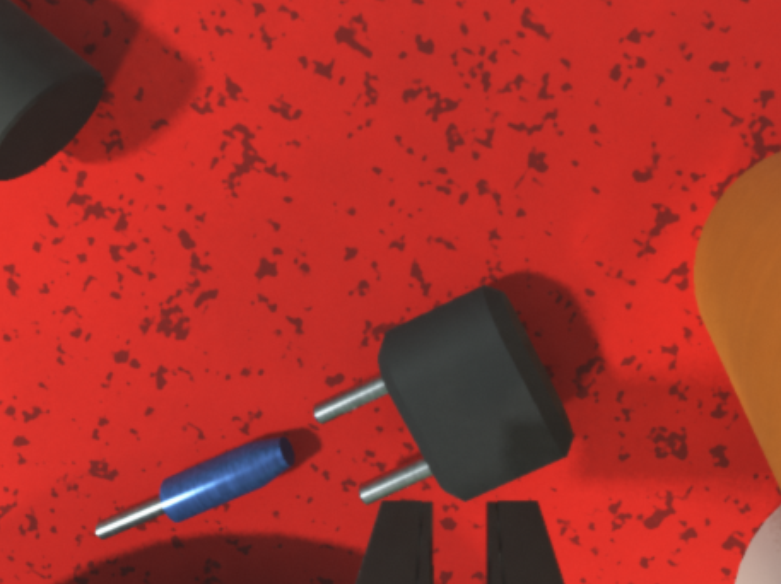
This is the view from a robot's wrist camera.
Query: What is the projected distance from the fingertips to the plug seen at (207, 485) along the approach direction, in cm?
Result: Roughly 4 cm ahead of the tips.
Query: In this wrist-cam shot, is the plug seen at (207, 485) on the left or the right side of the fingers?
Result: For the plug seen at (207, 485), it's left.
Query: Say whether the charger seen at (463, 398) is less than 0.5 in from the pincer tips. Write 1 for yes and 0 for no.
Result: 0
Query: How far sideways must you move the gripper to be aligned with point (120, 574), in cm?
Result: Roughly 7 cm to the left for point (120, 574).
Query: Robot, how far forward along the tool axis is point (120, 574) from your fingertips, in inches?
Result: Point (120, 574) is 2 in ahead.
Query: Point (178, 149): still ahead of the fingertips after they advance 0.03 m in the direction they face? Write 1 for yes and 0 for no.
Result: 1
